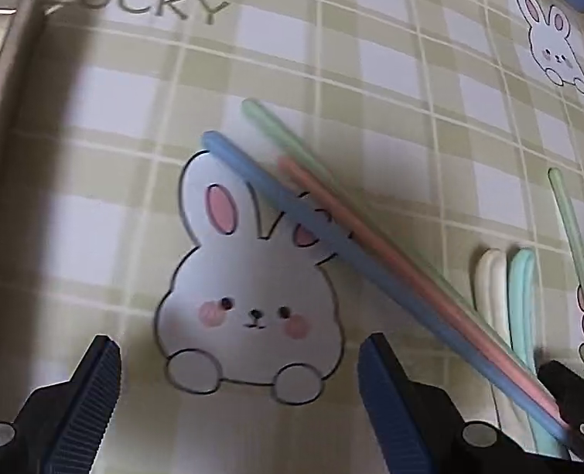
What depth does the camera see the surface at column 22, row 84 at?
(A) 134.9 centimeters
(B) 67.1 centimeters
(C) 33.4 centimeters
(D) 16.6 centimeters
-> D
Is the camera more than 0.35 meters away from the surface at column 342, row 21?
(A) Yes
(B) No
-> B
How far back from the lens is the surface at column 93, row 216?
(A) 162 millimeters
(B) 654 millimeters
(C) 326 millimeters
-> A
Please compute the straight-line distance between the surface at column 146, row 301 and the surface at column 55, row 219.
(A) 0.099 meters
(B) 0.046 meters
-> B
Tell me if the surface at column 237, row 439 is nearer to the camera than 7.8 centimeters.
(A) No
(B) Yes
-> A
